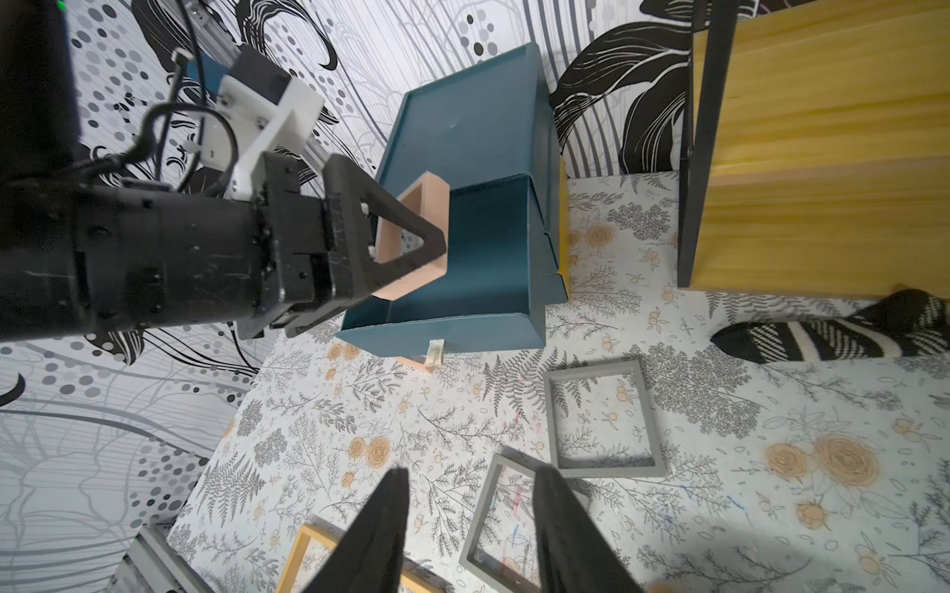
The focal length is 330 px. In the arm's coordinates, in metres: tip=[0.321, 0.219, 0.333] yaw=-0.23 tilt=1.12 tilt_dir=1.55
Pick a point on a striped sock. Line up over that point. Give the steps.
Striped sock: pixel (833, 334)
Spot straight below the gripper: (598, 531)
Gap right in the image ≈ 0.244 m
Gap up in the image ≈ 0.141 m
Image right, in the arm's axes = (cos(yaw), sin(yaw)) = (cos(-0.23), sin(-0.23)) = (0.974, -0.228)
Image up, in the arm's axes = (-sin(yaw), cos(yaw)) = (0.228, 0.974)
Move = gap right · image right + gap up · image up = 0.244 · (0.974, -0.228) + 0.141 · (0.228, 0.974) = (0.270, 0.082) m
New position = tip + move = (0.321, 0.219) + (0.270, 0.082) = (0.591, 0.301) m
Length of the move = √(0.270² + 0.082²) = 0.282 m
Lined up before moving (within 0.02 m)? 0.282 ≥ 0.02, so no
